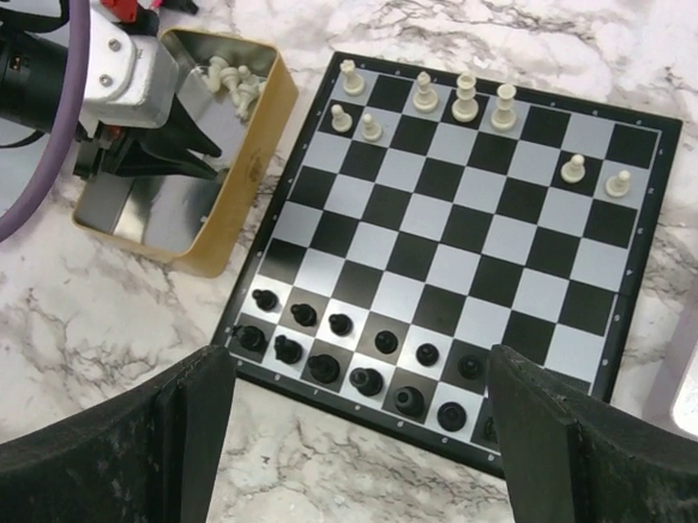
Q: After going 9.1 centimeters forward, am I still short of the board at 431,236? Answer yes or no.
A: yes
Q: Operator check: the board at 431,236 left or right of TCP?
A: right
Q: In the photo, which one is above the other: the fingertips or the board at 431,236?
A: the board at 431,236
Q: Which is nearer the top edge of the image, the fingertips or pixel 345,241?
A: pixel 345,241
